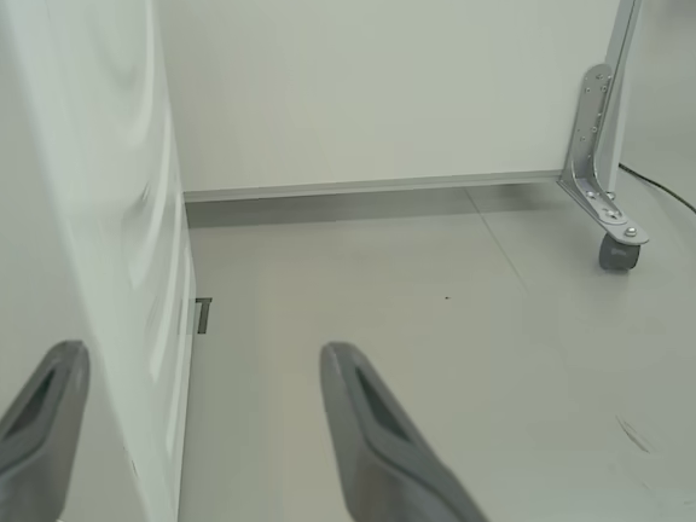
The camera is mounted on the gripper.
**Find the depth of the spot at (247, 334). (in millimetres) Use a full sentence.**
From the look of it, the spot at (247, 334) is 741 millimeters from the camera.

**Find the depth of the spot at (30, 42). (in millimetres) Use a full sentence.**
From the look of it, the spot at (30, 42) is 230 millimeters from the camera.

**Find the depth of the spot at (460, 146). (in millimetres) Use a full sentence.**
From the look of it, the spot at (460, 146) is 960 millimeters from the camera.

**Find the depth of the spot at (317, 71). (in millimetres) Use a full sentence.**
From the look of it, the spot at (317, 71) is 864 millimeters from the camera.

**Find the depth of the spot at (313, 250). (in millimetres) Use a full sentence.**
From the look of it, the spot at (313, 250) is 928 millimeters from the camera.

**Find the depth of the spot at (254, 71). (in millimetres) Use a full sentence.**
From the look of it, the spot at (254, 71) is 845 millimeters from the camera.

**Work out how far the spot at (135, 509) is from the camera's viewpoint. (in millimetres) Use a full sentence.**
The image puts the spot at (135, 509) at a depth of 371 millimeters.

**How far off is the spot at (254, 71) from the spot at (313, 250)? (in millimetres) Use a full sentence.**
A straight line from the spot at (313, 250) to the spot at (254, 71) would be 265 millimeters long.

